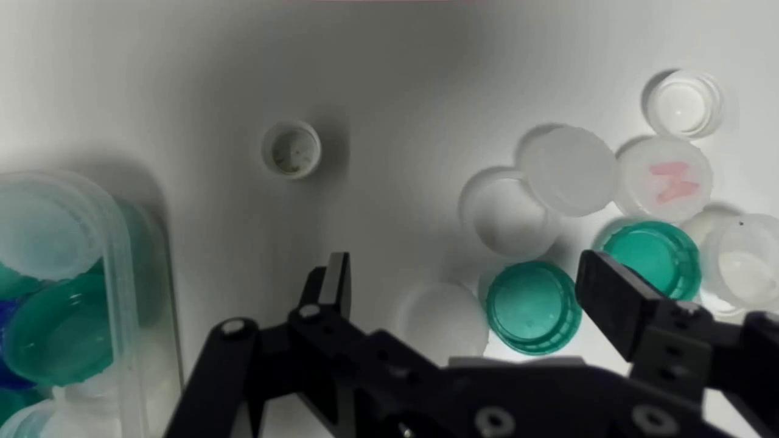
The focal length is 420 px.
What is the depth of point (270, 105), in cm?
19.7
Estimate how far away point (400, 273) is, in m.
0.191
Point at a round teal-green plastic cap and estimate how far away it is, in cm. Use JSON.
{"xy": [650, 245], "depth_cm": 18.8}
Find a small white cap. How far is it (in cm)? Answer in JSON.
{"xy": [666, 180], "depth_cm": 18.2}
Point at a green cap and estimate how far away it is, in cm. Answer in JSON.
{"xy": [58, 329], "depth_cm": 15.5}
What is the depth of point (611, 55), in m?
0.195
